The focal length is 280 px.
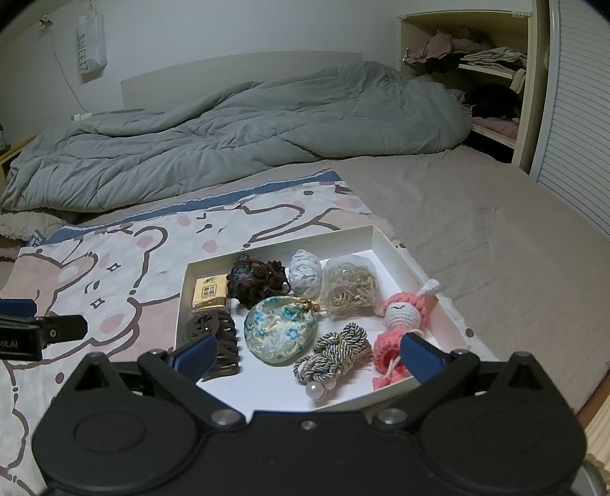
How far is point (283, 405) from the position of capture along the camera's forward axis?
28.2 cm

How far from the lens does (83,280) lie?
456 mm

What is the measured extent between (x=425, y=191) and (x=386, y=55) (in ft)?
3.324

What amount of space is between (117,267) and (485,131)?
4.187 ft

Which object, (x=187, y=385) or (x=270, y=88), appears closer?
(x=187, y=385)

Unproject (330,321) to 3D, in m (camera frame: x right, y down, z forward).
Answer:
(0.026, 0.074, 0.372)

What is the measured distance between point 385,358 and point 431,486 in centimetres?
26.7

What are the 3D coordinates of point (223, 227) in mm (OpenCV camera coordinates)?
(-184, -79, 572)

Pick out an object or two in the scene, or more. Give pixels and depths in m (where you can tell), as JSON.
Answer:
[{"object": "yellow tissue pack", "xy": [209, 296], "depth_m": 0.385}, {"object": "white shallow tray", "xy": [278, 250], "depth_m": 0.446}, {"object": "dark crocheted hair tie", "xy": [256, 281]}, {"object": "pink crochet doll", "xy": [400, 317], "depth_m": 0.309}, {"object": "floral pouch", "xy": [280, 330], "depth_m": 0.328}, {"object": "white-blue fabric ball", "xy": [304, 273], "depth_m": 0.393}]

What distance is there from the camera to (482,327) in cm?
35.8

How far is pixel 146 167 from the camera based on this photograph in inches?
28.42

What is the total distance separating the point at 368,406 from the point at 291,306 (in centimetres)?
16.2

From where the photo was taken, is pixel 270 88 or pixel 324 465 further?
pixel 270 88

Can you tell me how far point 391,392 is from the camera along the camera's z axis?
9.88 inches

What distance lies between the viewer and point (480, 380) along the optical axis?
76 mm

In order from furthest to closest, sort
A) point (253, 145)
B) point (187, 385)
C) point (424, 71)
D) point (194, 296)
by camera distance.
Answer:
point (424, 71)
point (253, 145)
point (194, 296)
point (187, 385)

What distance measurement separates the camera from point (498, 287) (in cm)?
41.6

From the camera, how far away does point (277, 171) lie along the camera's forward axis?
0.816 m
